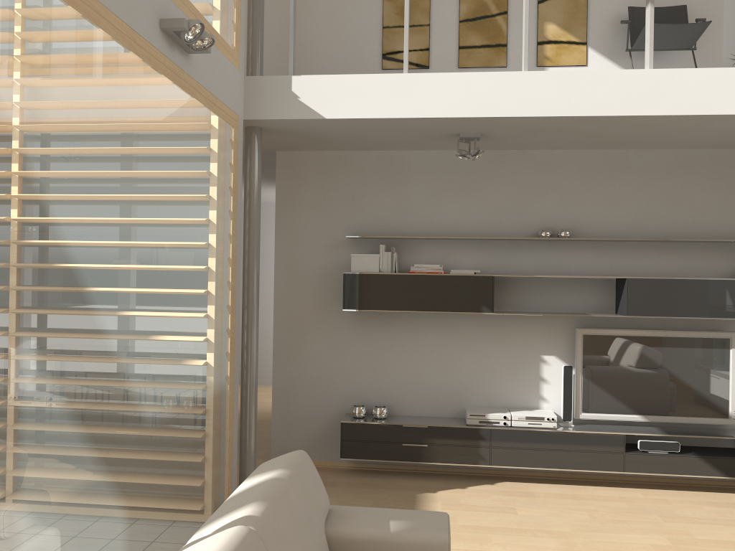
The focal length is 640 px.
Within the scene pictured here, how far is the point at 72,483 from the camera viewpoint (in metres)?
2.40

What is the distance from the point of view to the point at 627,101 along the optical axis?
4122 mm

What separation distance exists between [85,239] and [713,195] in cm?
472

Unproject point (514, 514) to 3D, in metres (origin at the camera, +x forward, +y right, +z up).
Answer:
(4.40, 1.01, -1.65)

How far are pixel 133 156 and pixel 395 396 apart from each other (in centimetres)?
325

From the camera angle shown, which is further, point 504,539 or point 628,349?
point 628,349

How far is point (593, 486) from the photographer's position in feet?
16.5

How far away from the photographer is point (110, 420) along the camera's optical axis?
8.78 ft

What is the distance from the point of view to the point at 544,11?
5.25 meters

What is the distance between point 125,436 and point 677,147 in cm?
454

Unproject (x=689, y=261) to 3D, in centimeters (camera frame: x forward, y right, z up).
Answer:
(513, 259, 11)

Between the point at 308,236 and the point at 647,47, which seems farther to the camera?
the point at 308,236

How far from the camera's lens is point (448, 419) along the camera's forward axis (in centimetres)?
526

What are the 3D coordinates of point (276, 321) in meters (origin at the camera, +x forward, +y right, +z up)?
(5.49, -0.78, -0.40)

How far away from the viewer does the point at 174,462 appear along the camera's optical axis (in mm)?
3333

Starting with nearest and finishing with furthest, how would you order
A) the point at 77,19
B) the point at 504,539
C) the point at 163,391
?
the point at 77,19 < the point at 163,391 < the point at 504,539

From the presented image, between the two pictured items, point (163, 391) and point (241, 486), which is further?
point (163, 391)

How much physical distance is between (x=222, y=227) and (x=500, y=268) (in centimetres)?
239

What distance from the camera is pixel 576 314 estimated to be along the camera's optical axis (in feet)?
16.2

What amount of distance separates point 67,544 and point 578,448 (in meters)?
3.76

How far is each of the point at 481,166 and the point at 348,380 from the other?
2124 millimetres

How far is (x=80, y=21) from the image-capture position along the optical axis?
2399 mm

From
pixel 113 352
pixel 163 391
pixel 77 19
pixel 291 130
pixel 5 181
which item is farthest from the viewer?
pixel 291 130
